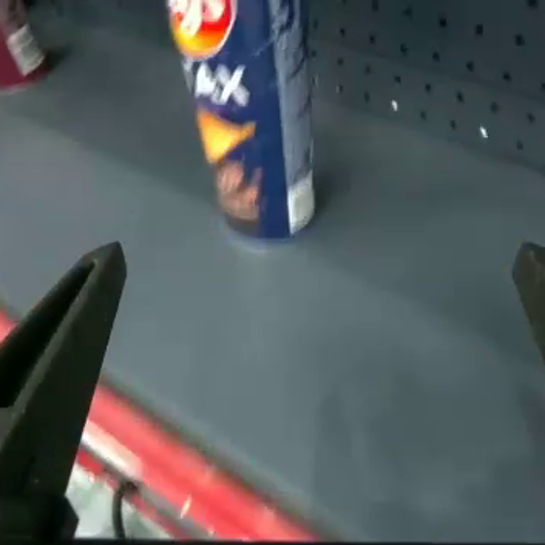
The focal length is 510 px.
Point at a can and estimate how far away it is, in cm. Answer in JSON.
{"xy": [240, 39], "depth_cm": 22.2}
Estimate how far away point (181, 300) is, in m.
0.32
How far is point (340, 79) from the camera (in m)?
0.42
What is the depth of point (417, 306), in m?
0.31
